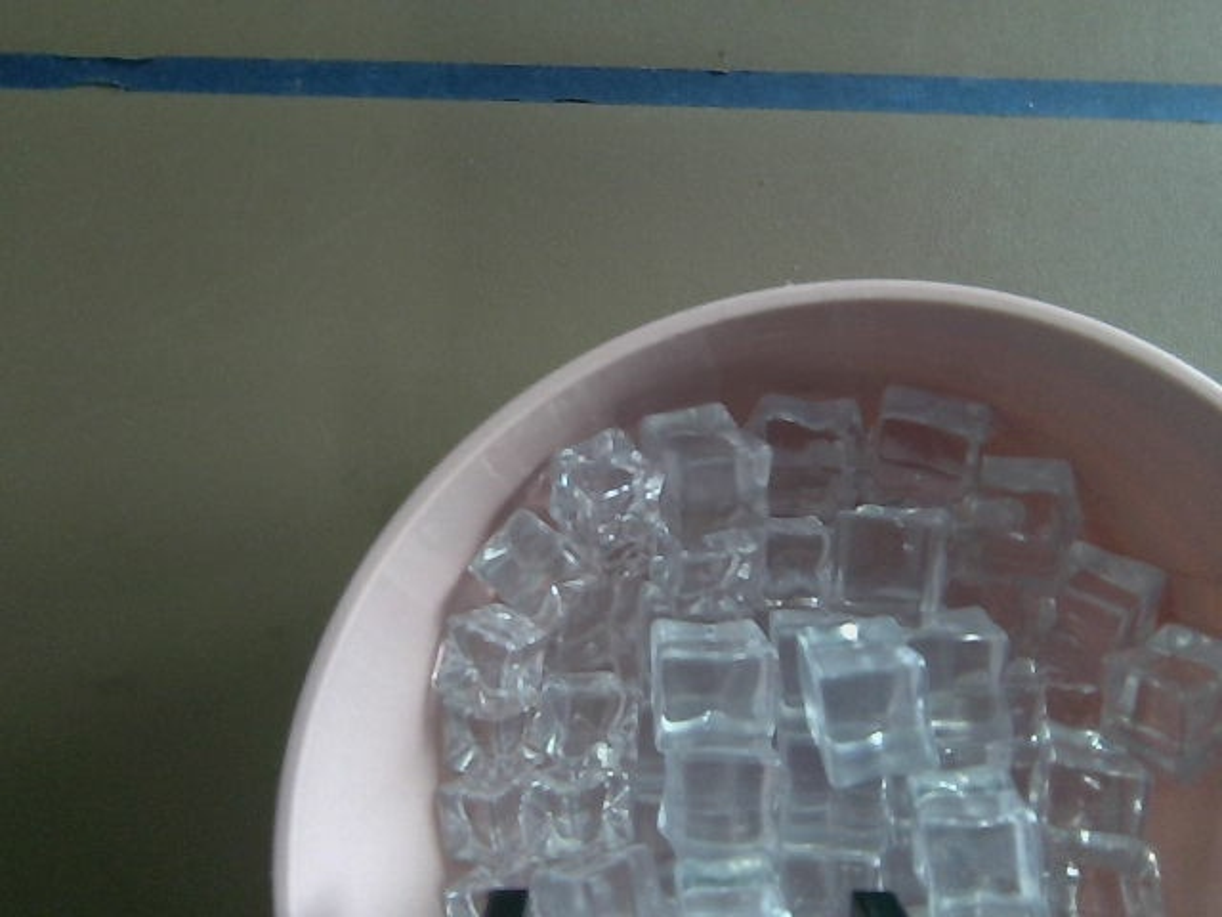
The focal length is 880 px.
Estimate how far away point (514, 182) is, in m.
0.246
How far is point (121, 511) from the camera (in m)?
0.251
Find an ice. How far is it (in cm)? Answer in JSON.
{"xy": [812, 438], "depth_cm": 19.7}
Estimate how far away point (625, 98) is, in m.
0.244
